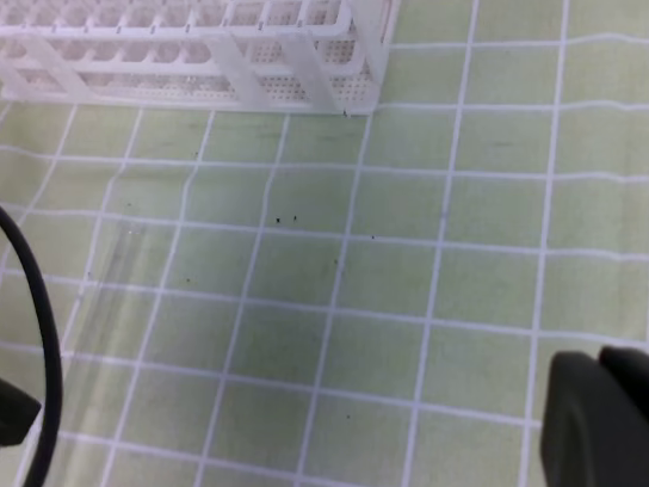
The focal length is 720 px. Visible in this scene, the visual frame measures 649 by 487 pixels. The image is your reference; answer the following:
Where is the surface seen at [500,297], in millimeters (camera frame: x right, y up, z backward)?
(80, -25, -332)

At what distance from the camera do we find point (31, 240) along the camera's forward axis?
41.4cm

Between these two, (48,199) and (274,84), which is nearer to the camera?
(274,84)

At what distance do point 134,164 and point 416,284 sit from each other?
0.182m

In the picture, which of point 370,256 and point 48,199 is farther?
point 48,199

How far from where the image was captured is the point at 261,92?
39.3 centimetres

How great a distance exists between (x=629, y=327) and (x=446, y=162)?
0.116 metres

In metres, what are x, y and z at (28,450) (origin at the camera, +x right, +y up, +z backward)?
(-0.147, -0.103, -0.360)

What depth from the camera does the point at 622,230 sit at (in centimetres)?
33.0

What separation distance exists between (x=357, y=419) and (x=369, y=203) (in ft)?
0.357

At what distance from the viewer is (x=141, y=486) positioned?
1.111ft

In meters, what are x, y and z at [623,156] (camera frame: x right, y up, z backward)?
(0.140, 0.040, -0.345)

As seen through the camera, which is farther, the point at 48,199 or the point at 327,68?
the point at 48,199

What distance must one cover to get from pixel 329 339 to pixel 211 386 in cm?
6.2

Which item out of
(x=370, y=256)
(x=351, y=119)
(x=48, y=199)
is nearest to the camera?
(x=370, y=256)

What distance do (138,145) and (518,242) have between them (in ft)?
0.730

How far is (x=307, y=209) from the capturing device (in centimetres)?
37.8

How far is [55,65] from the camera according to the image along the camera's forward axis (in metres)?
0.415

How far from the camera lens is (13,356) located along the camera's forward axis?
38.5 centimetres

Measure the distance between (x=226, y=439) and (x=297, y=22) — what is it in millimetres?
198

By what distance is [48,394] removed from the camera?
36.6 cm

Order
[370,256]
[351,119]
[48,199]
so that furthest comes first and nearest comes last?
[48,199] → [351,119] → [370,256]

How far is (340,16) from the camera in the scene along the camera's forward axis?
337 millimetres
